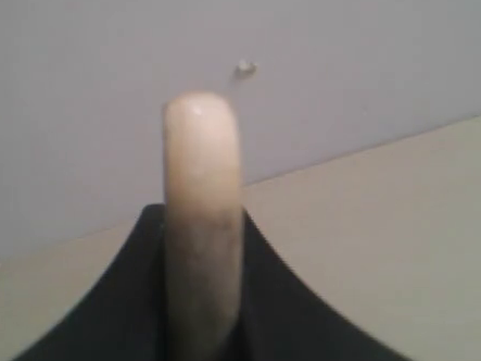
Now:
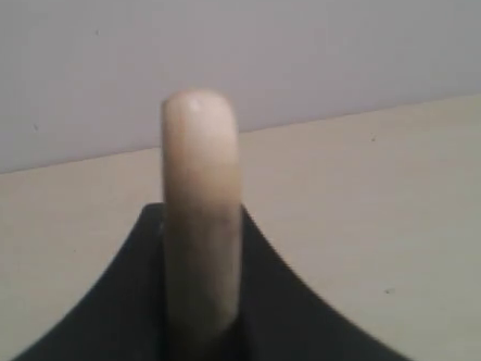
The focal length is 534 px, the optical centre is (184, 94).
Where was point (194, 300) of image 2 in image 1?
moved
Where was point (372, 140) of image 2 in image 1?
out of view
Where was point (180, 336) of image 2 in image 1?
on the gripper
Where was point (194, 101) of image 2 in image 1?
moved
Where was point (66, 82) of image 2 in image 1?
[395, 52]
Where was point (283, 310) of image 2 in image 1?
on the gripper
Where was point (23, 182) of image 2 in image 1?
[360, 163]
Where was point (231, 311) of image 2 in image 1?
on the gripper
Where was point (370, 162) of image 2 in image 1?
out of view
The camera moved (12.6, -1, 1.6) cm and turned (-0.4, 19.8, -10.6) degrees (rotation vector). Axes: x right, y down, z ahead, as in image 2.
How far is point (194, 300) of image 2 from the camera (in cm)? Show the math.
Same point in image 1: it moved, so can't triangulate
Depth by eye ≈ 7.8 cm
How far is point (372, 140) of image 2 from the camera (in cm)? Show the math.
Same point in image 1: out of view, so can't triangulate
Depth by eye ≈ 43.0 cm
